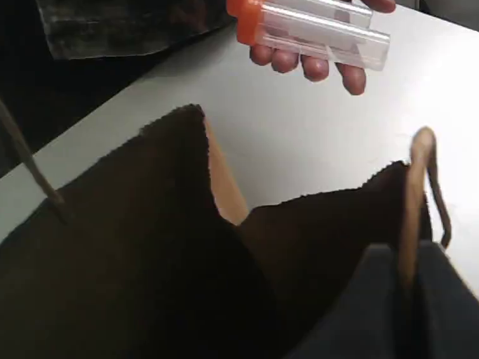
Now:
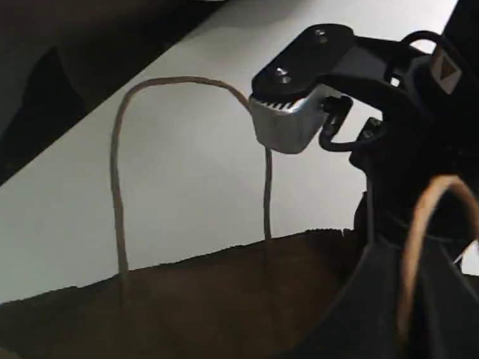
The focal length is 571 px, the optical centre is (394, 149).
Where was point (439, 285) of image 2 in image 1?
on the gripper
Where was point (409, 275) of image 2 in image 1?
on the gripper
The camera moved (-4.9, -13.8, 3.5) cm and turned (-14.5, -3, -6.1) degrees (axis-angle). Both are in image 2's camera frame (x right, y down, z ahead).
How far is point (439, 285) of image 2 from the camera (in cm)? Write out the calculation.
Match in image 1: it moves with the camera, so can't triangulate
Depth ~ 9.7 cm
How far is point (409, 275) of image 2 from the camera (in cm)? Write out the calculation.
Match in image 1: it moves with the camera, so can't triangulate
Depth ~ 10.2 cm
